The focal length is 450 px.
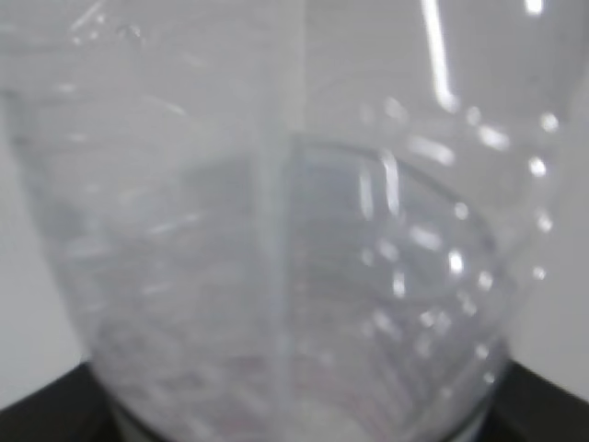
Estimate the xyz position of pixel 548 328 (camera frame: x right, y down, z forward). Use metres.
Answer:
(0.159, 0.078, 0.288)

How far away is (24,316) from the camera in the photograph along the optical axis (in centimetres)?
36.1

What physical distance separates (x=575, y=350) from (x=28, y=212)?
0.401m

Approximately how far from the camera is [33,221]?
0.363 meters

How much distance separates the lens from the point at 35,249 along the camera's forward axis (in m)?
0.379

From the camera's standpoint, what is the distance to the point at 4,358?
0.334m

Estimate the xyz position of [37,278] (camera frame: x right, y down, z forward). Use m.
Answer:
(-0.216, 0.062, 0.379)

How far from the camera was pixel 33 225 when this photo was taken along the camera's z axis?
0.364 m

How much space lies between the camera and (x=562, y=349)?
0.920 feet

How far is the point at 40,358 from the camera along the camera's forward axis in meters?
0.380

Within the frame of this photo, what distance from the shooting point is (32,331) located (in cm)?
37.1

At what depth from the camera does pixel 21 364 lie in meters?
0.355

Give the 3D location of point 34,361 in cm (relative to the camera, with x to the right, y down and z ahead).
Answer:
(-21.5, 12.9, 37.3)
